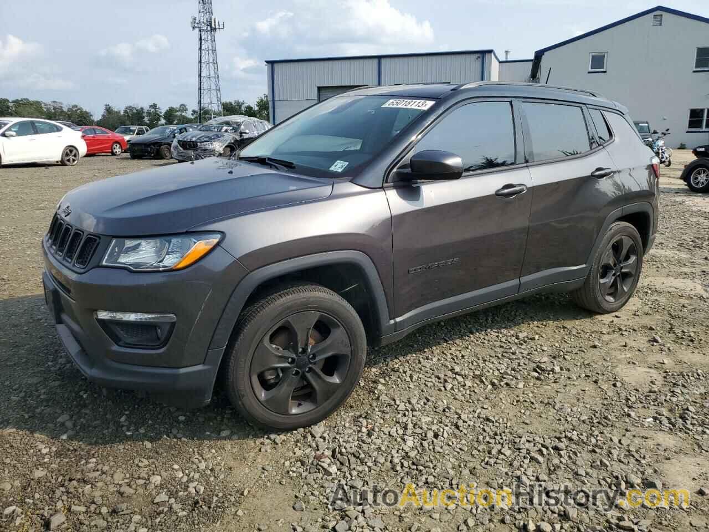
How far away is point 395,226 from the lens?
3.10 m

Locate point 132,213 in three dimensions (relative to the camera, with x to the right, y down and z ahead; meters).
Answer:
(-1.05, -0.25, 2.69)

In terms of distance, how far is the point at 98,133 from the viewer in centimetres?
2425

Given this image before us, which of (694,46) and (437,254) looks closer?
(437,254)

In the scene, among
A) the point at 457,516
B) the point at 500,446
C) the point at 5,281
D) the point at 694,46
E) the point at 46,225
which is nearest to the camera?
the point at 457,516

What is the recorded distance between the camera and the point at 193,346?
103 inches

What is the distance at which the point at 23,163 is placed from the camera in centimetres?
1778

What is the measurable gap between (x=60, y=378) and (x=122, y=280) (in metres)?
1.32

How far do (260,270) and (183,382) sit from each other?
628 mm

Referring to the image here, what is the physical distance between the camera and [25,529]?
7.47ft

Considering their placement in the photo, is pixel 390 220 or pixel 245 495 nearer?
pixel 245 495

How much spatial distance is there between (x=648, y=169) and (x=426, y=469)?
3.39 meters

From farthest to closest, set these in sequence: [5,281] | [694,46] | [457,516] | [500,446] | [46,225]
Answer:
[694,46] → [46,225] → [5,281] → [500,446] → [457,516]

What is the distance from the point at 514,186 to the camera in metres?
3.65

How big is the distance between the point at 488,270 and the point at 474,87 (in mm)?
1183

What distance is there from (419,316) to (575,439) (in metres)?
1.06

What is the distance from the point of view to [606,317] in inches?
185

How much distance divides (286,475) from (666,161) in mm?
21187

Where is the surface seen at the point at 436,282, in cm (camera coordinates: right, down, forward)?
(49, 10, 337)

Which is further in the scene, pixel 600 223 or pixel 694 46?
pixel 694 46

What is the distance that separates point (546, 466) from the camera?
8.99 feet

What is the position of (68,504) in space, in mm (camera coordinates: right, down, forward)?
(-1219, 1018, 2414)

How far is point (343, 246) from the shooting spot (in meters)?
2.90
